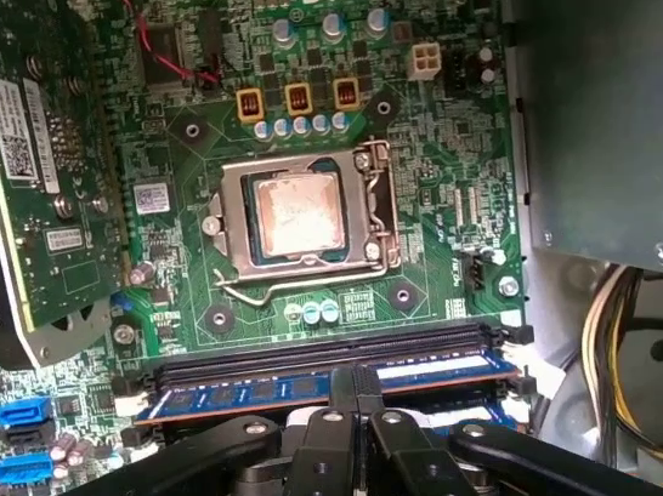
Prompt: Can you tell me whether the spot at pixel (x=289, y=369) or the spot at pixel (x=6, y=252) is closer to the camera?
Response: The spot at pixel (x=6, y=252).

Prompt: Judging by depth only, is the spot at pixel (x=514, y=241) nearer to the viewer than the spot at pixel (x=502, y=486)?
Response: No.

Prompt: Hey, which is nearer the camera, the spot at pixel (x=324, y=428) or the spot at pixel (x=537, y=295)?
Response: The spot at pixel (x=324, y=428).

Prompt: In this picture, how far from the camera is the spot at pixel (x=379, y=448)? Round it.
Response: About 11 centimeters.

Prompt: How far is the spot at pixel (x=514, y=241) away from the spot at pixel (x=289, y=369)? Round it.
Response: About 10 centimeters.

